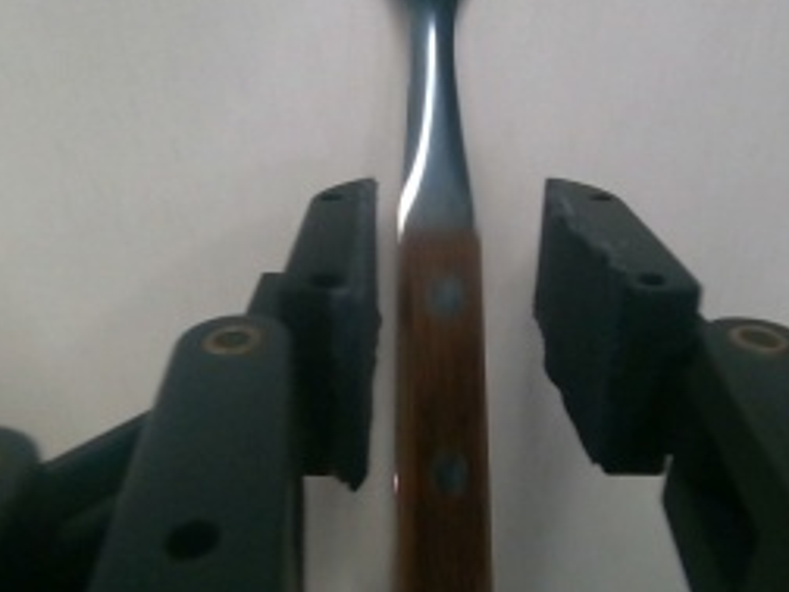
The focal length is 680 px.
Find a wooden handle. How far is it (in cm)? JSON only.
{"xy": [443, 505], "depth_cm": 9.8}
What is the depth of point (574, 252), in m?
0.091
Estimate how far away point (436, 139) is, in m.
0.108
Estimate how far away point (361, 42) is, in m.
0.121
